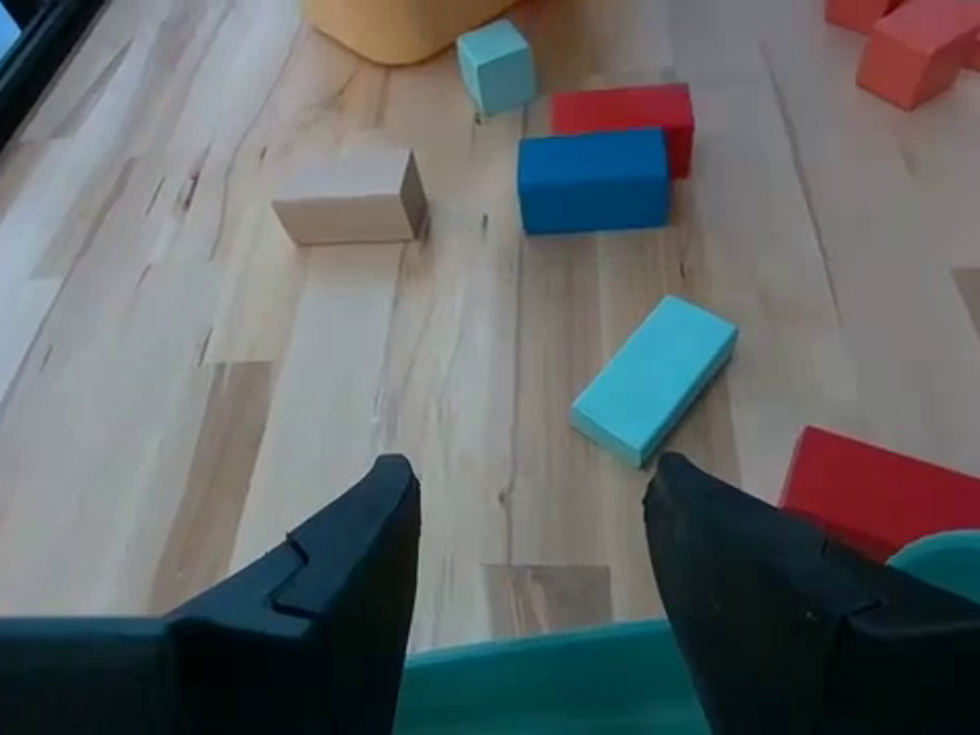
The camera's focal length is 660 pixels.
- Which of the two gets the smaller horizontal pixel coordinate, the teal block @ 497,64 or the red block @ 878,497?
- the teal block
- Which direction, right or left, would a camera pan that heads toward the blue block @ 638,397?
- right
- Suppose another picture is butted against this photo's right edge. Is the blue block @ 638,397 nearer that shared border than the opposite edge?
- yes
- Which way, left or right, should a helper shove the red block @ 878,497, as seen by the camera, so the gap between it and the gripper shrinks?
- left
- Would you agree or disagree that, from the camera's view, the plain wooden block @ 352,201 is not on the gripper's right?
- agree
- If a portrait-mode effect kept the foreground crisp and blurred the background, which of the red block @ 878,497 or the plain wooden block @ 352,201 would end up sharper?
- the red block
